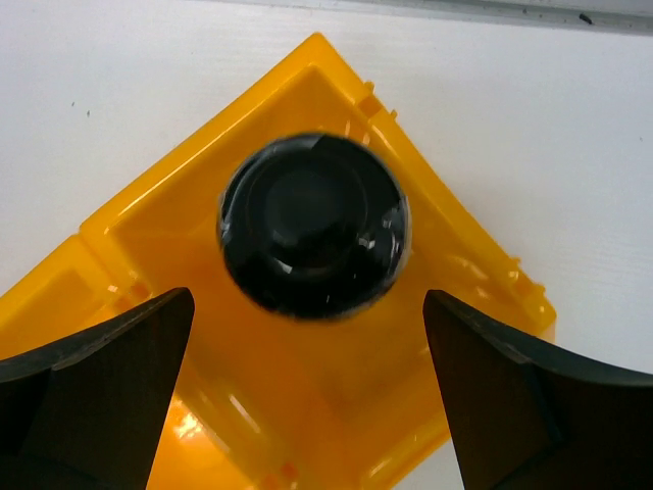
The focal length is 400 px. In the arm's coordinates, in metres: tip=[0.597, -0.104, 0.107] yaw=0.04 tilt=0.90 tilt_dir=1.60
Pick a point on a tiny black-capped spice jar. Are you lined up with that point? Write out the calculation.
Tiny black-capped spice jar: at (313, 227)
Where the gripper would land if it went straight down: (307, 296)
Gap right in the picture: about 0.002 m
Gap up in the picture: about 0.023 m
Picture right, in the arm's axes = (cos(yaw), sin(yaw)) = (cos(0.04), sin(0.04)) = (0.999, 0.040)
Picture up, in the arm's axes = (-sin(yaw), cos(yaw)) = (-0.040, 0.999)
Move = gap right * picture right + gap up * picture up = 0.002 * (0.999, 0.040) + 0.023 * (-0.040, 0.999) = (0.001, 0.023) m
New position = tip + move = (0.597, -0.104) + (0.001, 0.023) = (0.598, -0.081) m
Distance to move = sqrt(0.001^2 + 0.023^2) = 0.023 m
Lined up (within 0.02 m)? 0.023 >= 0.02, so no
